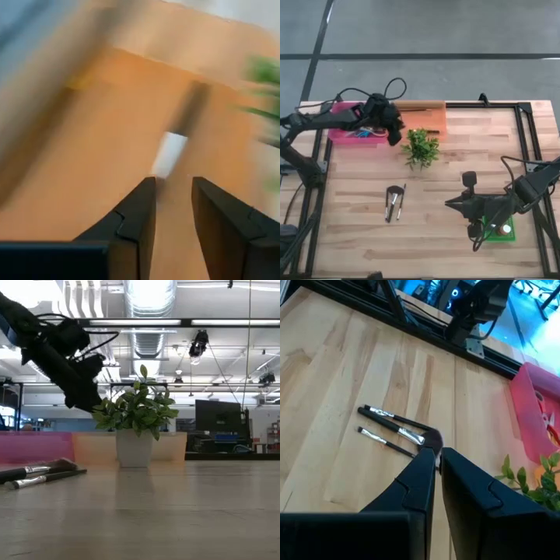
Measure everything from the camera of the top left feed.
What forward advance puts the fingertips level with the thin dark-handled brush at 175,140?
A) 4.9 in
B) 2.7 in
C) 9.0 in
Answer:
A) 4.9 in
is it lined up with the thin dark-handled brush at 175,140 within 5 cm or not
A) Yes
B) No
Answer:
A) Yes
